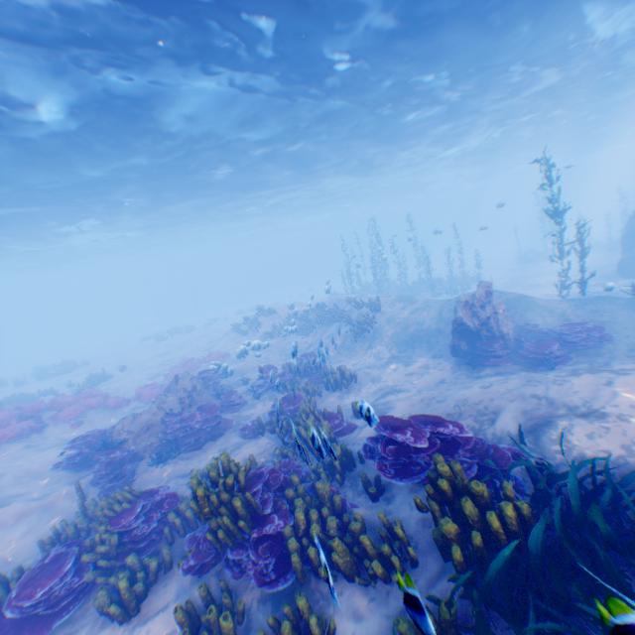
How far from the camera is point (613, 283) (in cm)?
1894

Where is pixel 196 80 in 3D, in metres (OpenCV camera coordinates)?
(-4.59, -9.01, 12.09)

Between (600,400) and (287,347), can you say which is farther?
(287,347)

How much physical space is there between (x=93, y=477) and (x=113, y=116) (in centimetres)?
1384

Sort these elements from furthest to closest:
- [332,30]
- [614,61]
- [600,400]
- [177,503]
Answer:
[614,61] > [332,30] > [177,503] > [600,400]

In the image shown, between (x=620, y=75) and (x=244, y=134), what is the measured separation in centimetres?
2514

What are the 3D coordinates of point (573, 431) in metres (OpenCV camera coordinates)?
(4.41, 1.95, 5.46)

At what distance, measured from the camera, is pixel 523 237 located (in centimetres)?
7438

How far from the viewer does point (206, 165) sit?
20.9 metres

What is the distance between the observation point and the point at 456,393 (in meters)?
8.52

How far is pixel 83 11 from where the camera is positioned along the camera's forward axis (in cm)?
828

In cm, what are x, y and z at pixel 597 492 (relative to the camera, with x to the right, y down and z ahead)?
(371, 232, 421)

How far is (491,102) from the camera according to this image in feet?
68.4

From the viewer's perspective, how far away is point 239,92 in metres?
13.5

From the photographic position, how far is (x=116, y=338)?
48.3 metres

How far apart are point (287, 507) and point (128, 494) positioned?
3.90m

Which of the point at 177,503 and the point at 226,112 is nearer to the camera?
the point at 177,503

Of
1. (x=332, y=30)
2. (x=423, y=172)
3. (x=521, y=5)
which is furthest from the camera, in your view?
(x=423, y=172)

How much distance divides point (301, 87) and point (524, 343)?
14139 millimetres

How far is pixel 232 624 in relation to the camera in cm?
443

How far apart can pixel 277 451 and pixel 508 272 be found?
104 ft

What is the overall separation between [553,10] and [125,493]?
854 inches

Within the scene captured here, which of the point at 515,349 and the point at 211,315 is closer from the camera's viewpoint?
the point at 515,349
